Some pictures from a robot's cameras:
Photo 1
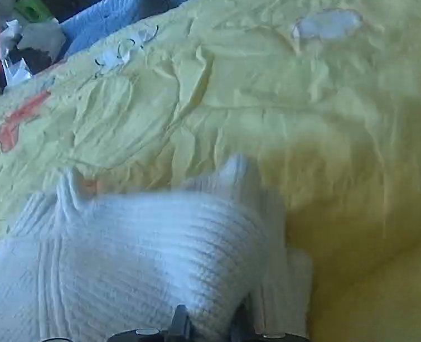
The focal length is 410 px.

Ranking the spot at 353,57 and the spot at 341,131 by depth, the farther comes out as the spot at 353,57.
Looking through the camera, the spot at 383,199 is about 19 centimeters away.
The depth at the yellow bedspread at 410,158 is 20 centimeters.
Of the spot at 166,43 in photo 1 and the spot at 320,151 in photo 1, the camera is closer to the spot at 320,151 in photo 1.
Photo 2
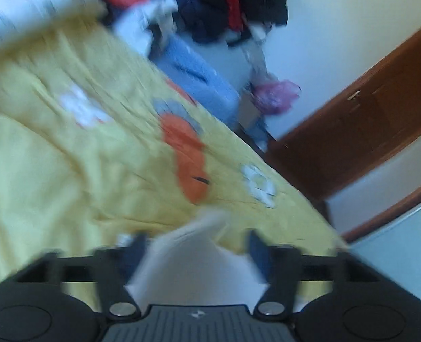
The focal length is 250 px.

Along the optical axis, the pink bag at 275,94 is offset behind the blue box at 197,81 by 119 centimeters.
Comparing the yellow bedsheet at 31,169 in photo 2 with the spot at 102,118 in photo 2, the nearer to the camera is the yellow bedsheet at 31,169 in photo 2.
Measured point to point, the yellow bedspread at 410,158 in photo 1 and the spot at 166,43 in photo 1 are 33 centimeters apart.
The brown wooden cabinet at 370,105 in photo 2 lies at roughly 186 centimeters from the camera.
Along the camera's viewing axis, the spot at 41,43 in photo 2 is 23 centimeters out.
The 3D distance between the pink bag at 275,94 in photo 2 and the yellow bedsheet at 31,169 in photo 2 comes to 180 centimeters.
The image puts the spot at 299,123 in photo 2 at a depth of 213 centimeters.
